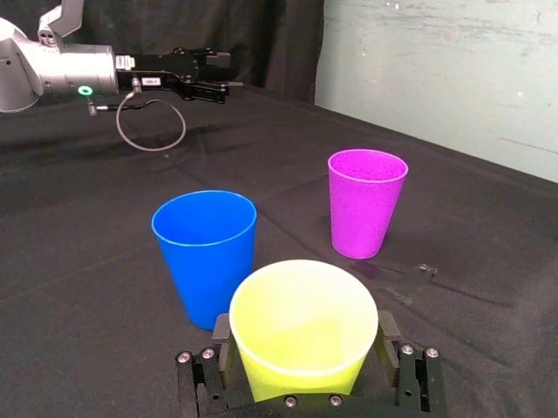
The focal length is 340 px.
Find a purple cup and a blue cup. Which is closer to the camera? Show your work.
Purple cup: pixel (375, 167), depth ≈ 30.5 cm
Blue cup: pixel (204, 230), depth ≈ 25.0 cm
Compare the depths: 25.0 < 30.5
Closer: blue cup
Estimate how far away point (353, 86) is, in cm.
96.5
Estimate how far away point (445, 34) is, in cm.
72.2
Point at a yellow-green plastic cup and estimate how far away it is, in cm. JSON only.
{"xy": [302, 317], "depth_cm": 17.9}
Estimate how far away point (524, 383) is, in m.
0.204
